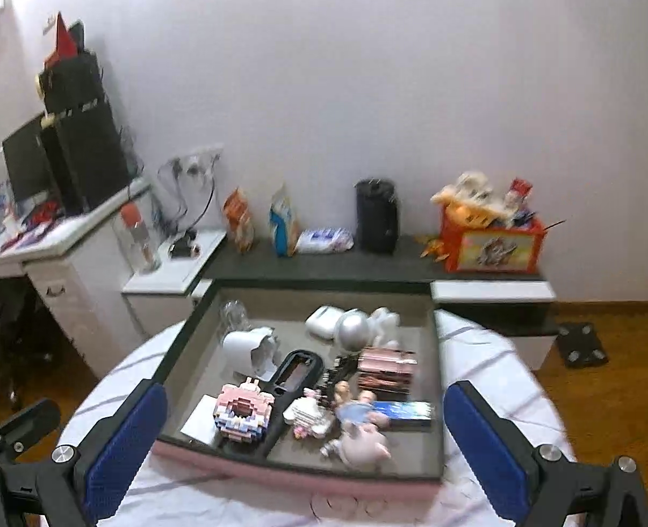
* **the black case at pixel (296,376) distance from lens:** 33.6 centimeters
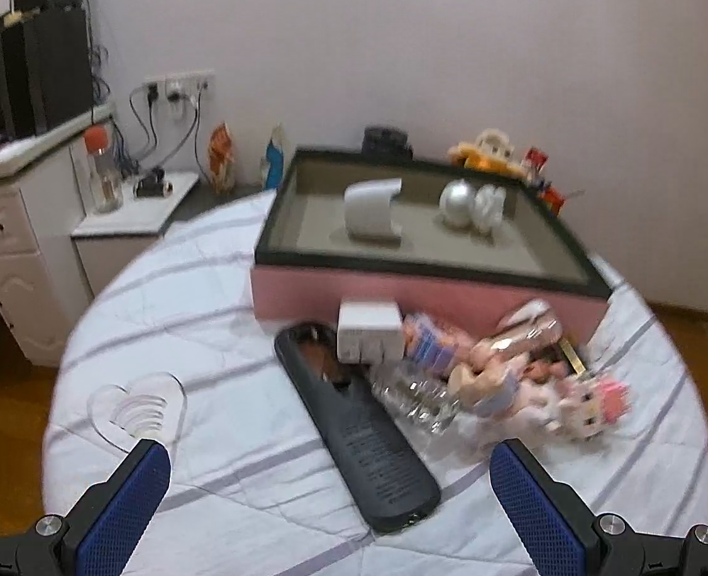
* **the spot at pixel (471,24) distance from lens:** 95.1 centimeters
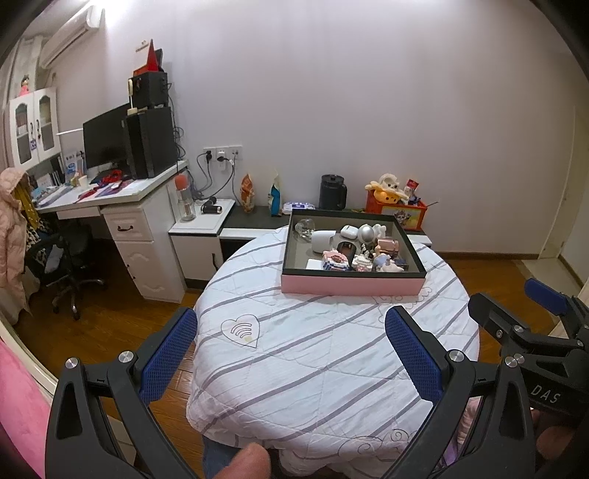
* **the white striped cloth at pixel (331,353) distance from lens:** 31.0 centimeters
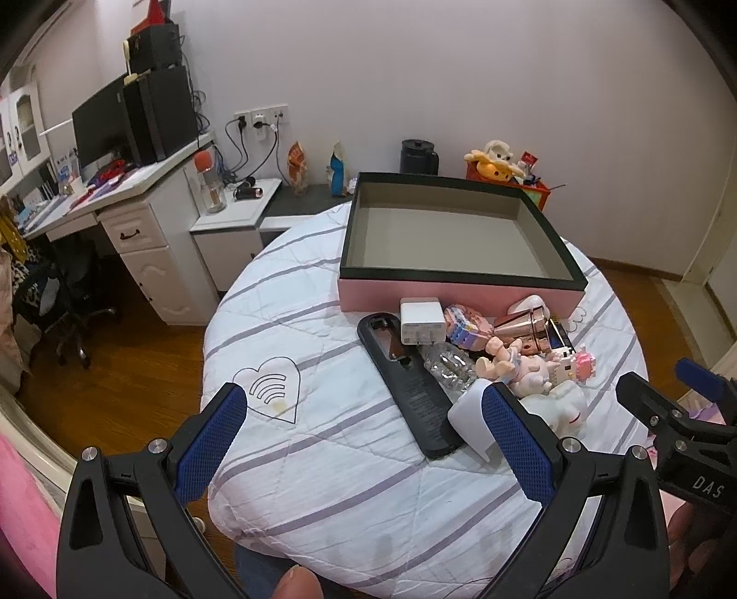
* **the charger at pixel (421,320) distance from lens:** 24.1 centimeters
